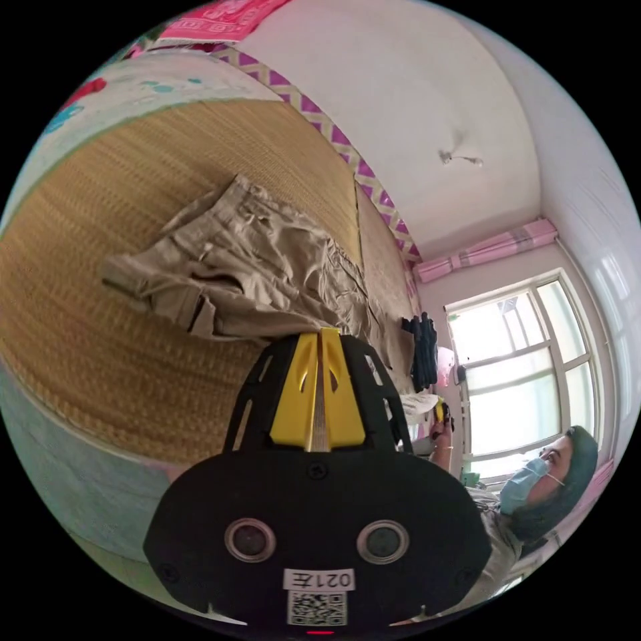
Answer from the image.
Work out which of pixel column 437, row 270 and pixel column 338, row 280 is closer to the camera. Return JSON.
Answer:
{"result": "pixel column 338, row 280"}
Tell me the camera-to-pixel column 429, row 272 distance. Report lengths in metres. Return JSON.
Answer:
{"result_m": 2.69}
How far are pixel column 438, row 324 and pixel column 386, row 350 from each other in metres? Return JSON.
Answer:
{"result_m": 2.14}
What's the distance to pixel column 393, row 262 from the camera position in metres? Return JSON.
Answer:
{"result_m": 1.82}
